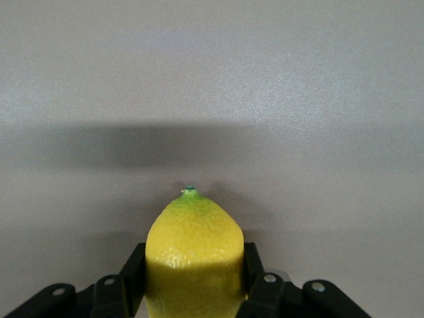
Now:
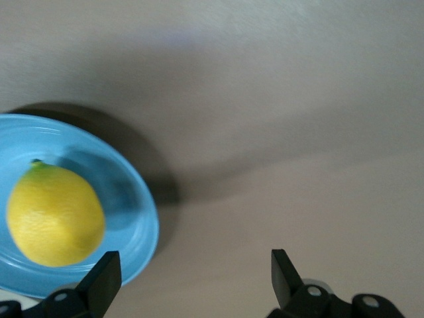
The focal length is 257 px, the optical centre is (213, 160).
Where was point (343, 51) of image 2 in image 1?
[192, 88]
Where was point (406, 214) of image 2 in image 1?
out of view
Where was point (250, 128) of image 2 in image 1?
[68, 158]
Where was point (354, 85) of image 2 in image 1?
[206, 134]
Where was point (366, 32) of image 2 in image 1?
[220, 72]
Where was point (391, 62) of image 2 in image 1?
[253, 117]
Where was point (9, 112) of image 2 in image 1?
out of view
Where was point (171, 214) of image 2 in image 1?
out of view
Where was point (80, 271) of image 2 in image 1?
out of view
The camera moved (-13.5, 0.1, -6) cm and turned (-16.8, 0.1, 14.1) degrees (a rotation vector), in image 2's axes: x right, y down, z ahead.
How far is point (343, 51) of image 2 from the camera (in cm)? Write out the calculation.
In image 1: (192, 88)
Lens distortion: small
Without the rotation = (192, 88) rotated by (16.8, -0.1, -14.1) degrees = (159, 6)
Shift in x = 159 - 343 = -184 px
Pixels from centre = 159 - 213 = -54 px
Depth = (focal length * move right - pixels from centre * move ahead) / shift = (257 * (-13.5) - (-54) * (-6)) / (-184) = (-3469.5 - 324) / (-184) = -3793.5 / (-184) = 20.6 cm
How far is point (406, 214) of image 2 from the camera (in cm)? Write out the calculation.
In image 1: out of view, so can't triangulate
Depth by eye ≈ 28.0 cm
